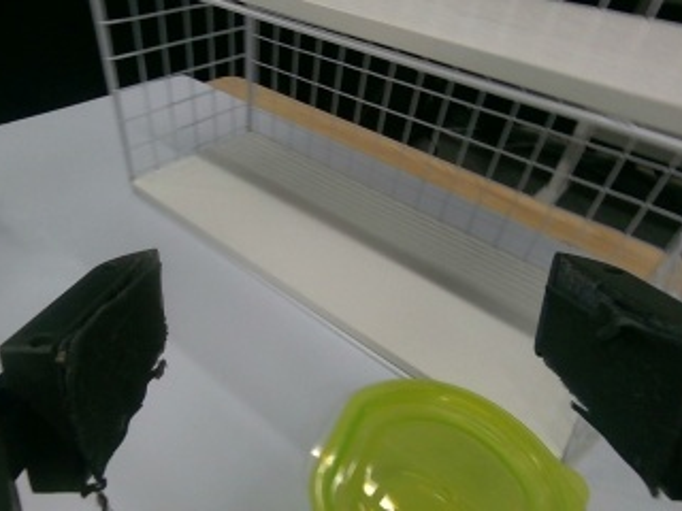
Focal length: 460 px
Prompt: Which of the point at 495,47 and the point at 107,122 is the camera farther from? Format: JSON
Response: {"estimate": "point at 107,122"}

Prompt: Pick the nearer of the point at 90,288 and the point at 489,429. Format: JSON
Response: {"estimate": "point at 90,288"}

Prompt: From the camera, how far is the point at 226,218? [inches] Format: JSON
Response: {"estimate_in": 15.2}

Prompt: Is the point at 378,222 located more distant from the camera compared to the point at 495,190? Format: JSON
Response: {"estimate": false}

